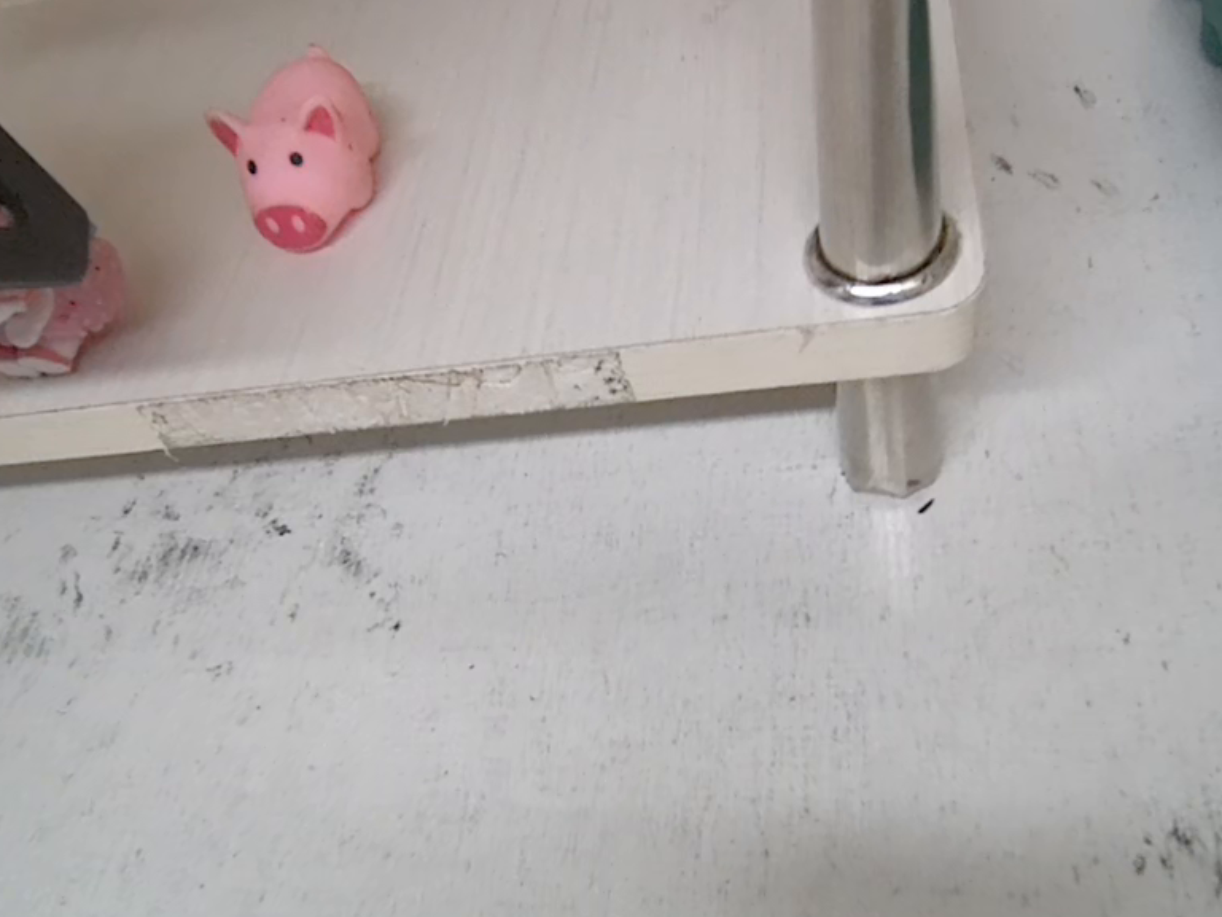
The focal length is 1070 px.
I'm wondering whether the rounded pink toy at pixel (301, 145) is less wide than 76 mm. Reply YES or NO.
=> YES
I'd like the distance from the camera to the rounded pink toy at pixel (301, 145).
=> 25.7 cm
